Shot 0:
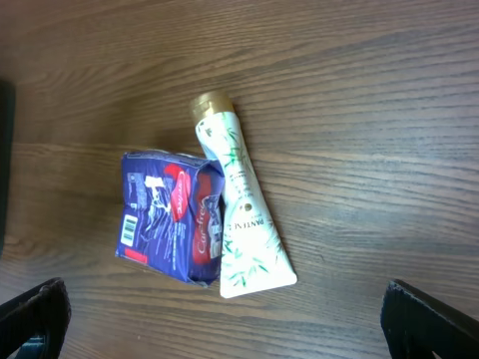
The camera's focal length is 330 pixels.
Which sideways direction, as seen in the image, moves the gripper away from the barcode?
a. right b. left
a
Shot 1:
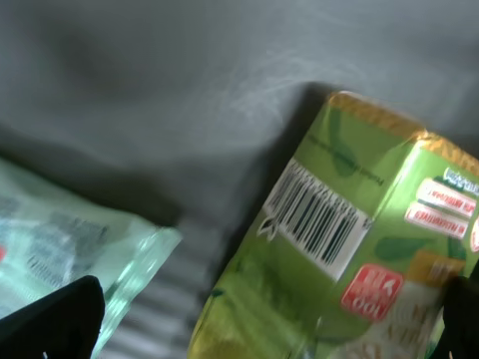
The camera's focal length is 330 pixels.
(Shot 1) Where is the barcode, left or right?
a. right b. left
a
